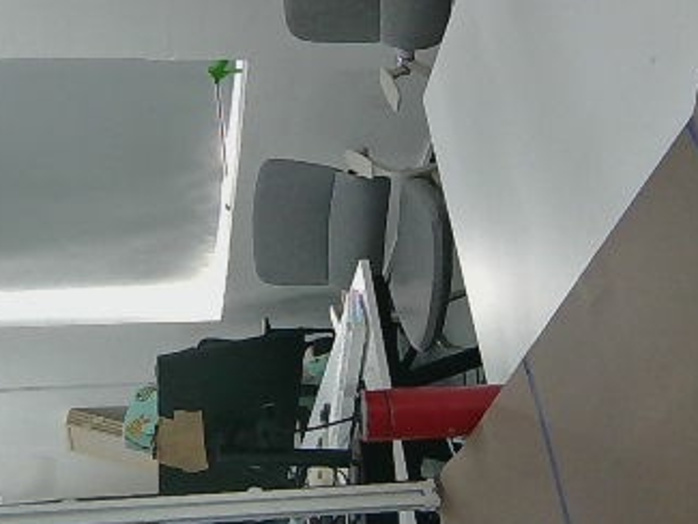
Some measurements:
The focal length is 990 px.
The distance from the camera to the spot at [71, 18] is 3.06 m.
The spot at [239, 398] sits 2.20 m from the camera.
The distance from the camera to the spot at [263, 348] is 2.15 m.
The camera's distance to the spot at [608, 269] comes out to 0.89 m.
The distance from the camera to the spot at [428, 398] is 1.30 m.
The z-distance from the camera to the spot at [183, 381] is 2.13 m.
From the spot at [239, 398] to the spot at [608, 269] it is 1.43 m.
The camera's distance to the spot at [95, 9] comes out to 3.05 m.
